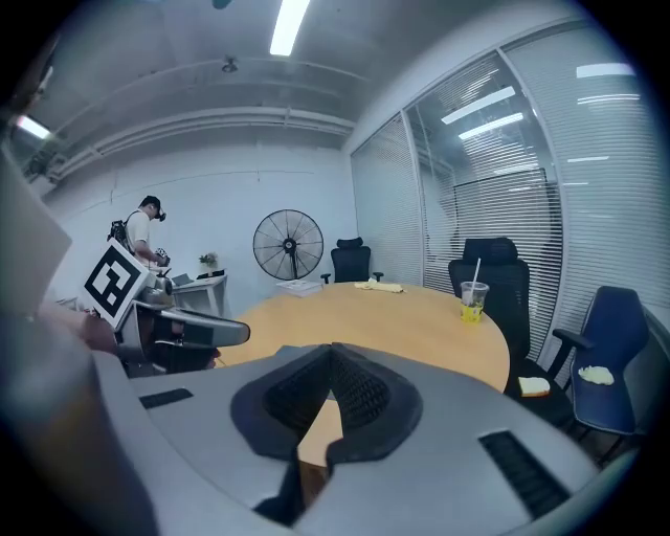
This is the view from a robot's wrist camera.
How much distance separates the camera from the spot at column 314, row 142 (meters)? Around 2.165 meters.
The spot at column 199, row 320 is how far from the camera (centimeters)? I'd estimate 13.0 centimeters.
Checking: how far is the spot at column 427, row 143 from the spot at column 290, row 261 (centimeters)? That's roughly 182.5 centimeters.
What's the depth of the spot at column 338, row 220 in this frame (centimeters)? 232.3 centimeters or so.
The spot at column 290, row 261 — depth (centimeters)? 178.6 centimeters or so.
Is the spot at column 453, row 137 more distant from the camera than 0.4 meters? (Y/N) Y
